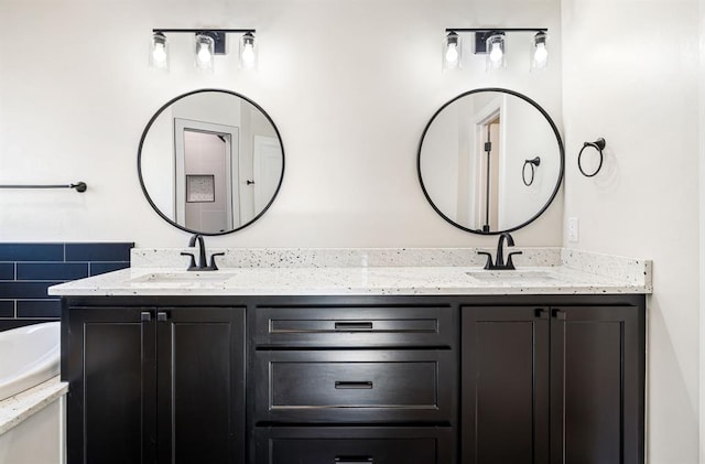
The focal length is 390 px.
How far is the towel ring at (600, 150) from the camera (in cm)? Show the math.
Edge pixels: (598, 138), (593, 177)
Actual span ≈ 17.4 cm
Span in the image = √((598 - 593)² + (177 - 138)²) = 39 px
Distance = focal length × actual span / span in the image = 390 × 17.4 / 39 = 174.0 cm
